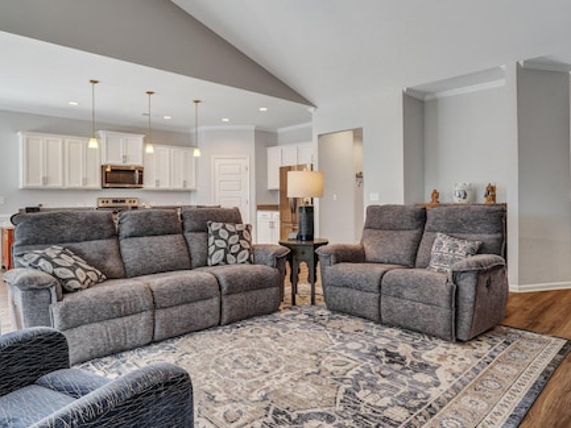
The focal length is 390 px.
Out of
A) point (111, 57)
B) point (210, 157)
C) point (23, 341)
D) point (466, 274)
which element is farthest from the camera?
point (210, 157)

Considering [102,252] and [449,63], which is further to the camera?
[449,63]

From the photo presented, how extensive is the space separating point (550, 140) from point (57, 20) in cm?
540

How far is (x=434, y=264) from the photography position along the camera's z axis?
3.31 meters

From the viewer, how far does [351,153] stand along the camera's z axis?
693 cm

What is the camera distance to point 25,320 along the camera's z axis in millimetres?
2736

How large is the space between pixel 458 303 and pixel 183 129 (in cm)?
678

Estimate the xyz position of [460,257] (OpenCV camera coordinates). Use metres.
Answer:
(1.46, 0.36, 3.17)

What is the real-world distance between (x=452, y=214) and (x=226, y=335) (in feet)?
7.36

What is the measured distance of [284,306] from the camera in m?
3.97

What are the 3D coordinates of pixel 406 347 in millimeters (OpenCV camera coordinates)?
(886, 962, 2829)

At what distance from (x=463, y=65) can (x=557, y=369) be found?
11.1 ft

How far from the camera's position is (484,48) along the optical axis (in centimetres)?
403

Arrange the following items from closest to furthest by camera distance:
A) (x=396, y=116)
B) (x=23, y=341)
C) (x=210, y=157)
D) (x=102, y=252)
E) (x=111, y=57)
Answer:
(x=23, y=341), (x=102, y=252), (x=111, y=57), (x=396, y=116), (x=210, y=157)

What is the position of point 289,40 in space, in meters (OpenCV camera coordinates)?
(0.06, -2.17, 4.80)

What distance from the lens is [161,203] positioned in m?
8.11

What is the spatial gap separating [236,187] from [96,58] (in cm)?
407

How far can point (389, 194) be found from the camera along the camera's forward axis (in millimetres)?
5393

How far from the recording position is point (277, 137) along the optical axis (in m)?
8.32

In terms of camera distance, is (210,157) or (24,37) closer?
(24,37)

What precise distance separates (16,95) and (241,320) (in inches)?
190

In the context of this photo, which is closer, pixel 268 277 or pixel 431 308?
pixel 431 308

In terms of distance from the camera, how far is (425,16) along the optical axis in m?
3.84
